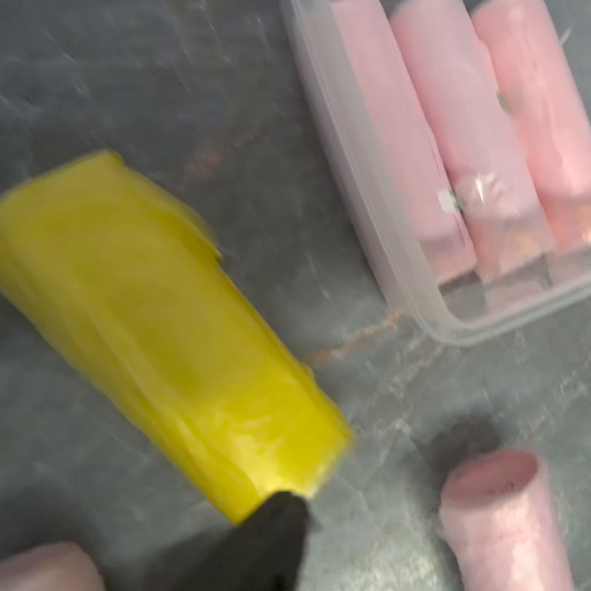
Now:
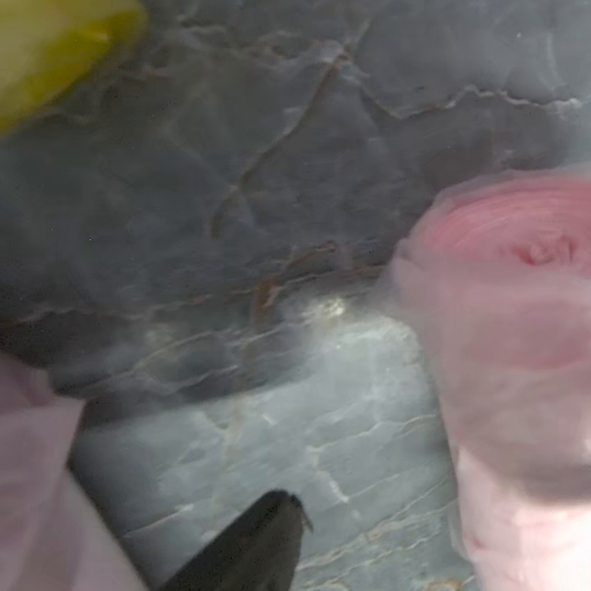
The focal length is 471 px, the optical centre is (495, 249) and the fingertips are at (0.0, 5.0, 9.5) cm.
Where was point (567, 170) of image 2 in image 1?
[504, 447]
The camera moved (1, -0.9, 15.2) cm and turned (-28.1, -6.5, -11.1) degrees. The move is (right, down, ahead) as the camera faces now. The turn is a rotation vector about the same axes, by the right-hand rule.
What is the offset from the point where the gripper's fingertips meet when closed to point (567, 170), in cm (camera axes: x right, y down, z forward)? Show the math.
Same point in image 1: (504, 447)
Lens distortion: small, but non-square pixels can throw off triangulation
Depth by eye ≈ 12.5 cm
Right of the camera = (x − centre x) × depth / focal length = (567 − 495) × 12.5 / 471 = 1.9 cm
Down from the camera = (y − centre y) × depth / focal length = (170 − 249) × 12.5 / 471 = -2.1 cm
From the fingertips = (right, down, depth) − fingertips = (1.9, -2.1, 12.5) − (0.0, 5.0, 9.5) = (1.9, -7.1, 3.0) cm
Is that point where the fingertips would close? no
